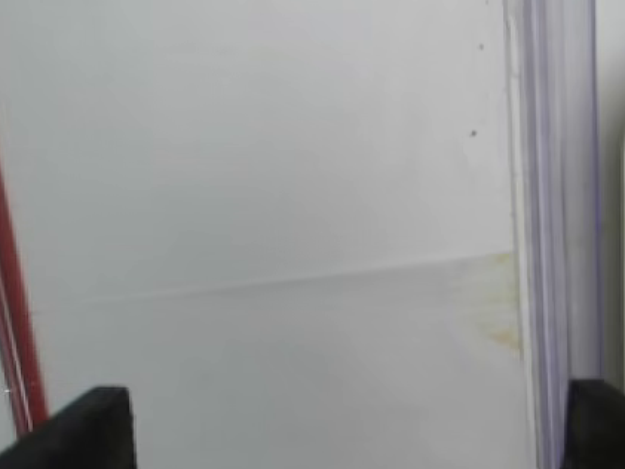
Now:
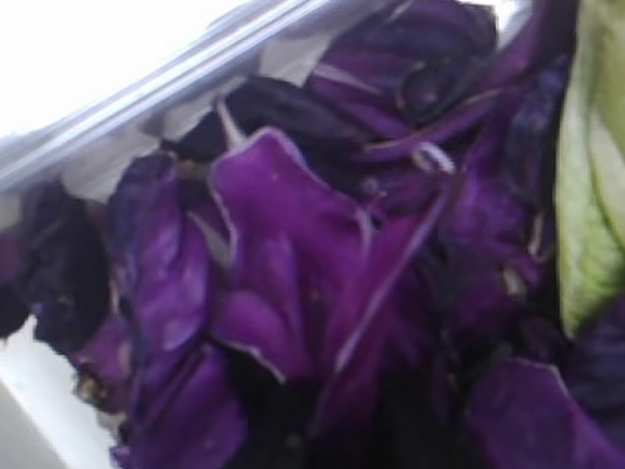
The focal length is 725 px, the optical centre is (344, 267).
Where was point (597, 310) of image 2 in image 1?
out of view
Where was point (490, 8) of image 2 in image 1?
out of view
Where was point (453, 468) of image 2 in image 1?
on the gripper
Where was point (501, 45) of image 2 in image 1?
out of view
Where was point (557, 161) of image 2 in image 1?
out of view
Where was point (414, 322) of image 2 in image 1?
out of view
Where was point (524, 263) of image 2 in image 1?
out of view
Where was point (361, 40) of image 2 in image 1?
out of view
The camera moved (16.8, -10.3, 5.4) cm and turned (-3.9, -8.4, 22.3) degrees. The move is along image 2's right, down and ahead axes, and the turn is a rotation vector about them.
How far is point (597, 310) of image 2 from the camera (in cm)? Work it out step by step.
In image 1: out of view, so can't triangulate
Depth ≈ 12.4 cm
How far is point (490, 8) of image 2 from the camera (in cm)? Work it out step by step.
In image 1: out of view, so can't triangulate
Depth ≈ 12.2 cm
